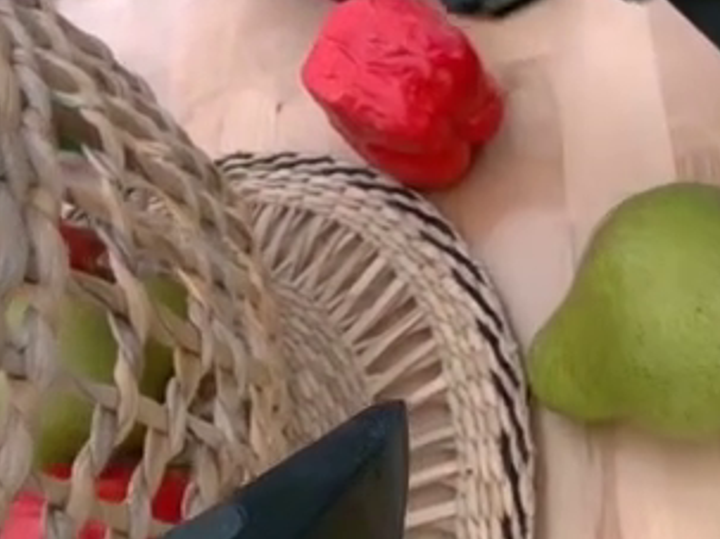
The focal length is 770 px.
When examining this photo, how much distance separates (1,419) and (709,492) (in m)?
0.204

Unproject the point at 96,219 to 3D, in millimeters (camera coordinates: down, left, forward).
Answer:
(-12, 62, 202)

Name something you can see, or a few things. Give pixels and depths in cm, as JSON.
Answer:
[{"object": "pear", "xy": [668, 314], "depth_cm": 20.4}]

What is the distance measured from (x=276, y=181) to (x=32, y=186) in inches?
8.76

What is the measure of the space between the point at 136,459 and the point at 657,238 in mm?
155

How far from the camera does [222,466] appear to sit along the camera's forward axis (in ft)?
0.719

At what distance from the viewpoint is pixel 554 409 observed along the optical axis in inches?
10.49

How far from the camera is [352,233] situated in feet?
1.186

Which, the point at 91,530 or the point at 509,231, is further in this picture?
the point at 509,231

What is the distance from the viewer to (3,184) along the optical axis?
17.8 centimetres

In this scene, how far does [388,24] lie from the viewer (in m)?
0.329

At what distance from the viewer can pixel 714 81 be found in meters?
0.312

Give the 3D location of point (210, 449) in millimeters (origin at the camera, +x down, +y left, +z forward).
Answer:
(49, 39, 217)

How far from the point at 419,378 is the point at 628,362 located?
105 millimetres

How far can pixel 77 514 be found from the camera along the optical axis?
0.177 meters

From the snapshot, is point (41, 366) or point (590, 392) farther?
point (590, 392)

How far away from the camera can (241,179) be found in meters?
0.417

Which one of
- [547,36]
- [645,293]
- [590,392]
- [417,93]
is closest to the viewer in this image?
[645,293]
